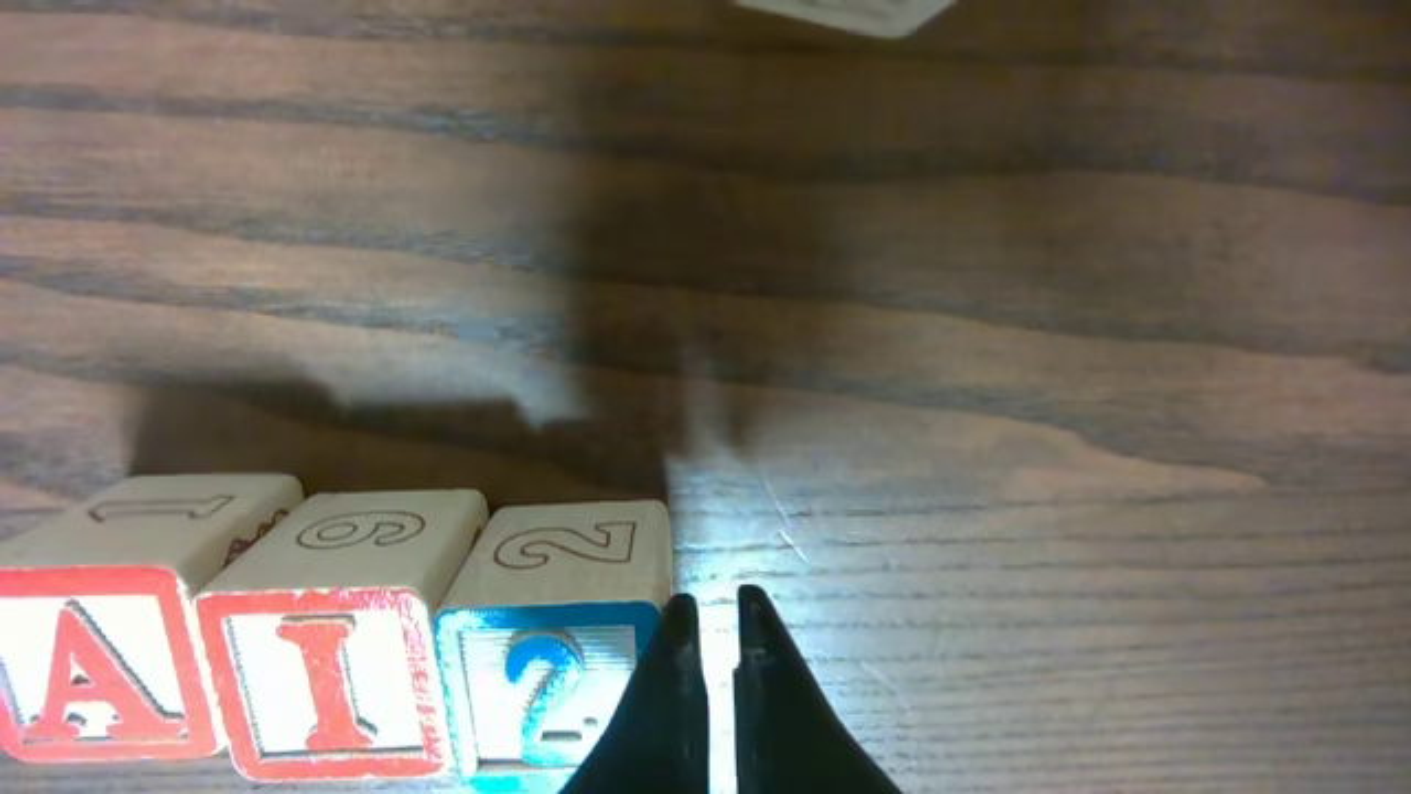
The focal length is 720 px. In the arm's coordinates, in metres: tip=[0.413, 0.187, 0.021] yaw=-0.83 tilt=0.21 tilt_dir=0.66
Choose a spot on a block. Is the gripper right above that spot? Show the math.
Block: at (104, 693)
Spot straight below the gripper: (696, 561)
Error right in the image ≈ -0.079 m
Error up in the image ≈ -0.005 m
Image right, in the arm's axes = (cos(yaw), sin(yaw)) = (cos(-0.83), sin(-0.83)) = (0.675, -0.738)
Image up, in the arm's axes = (-sin(yaw), cos(yaw)) = (0.738, 0.675)
Move = error right · image right + error up · image up = -0.079 · (0.675, -0.738) + (-0.005) · (0.738, 0.675) = (-0.057, 0.055) m
Target = tip + move = (0.413, 0.187) + (-0.057, 0.055) = (0.356, 0.242) m
Length of the move = √((-0.057)² + 0.055²) = 0.079 m
Lined up (within 0.02 m)? 0.079 ≥ 0.02, so no
